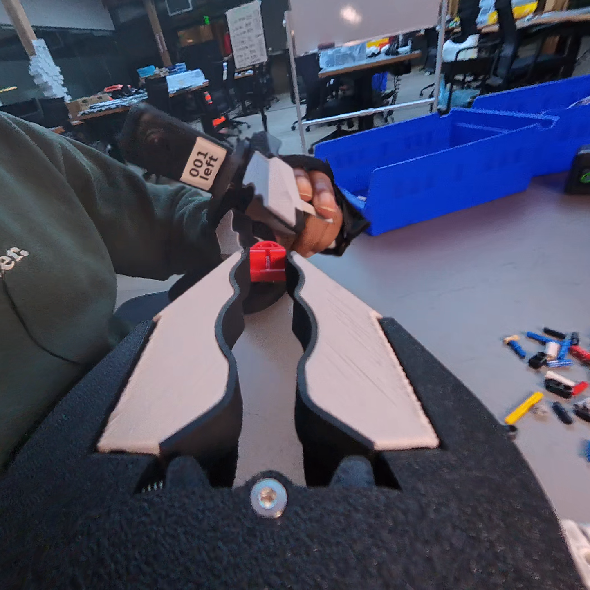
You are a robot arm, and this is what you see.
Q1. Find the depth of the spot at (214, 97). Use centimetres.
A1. 427.7 centimetres

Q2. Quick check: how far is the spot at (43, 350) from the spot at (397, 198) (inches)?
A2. 17.4 inches

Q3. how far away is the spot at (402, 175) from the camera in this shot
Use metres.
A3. 0.443 metres

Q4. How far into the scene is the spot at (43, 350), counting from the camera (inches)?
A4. 9.8 inches

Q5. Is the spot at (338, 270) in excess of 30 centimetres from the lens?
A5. Yes

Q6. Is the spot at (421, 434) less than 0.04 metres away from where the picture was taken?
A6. No

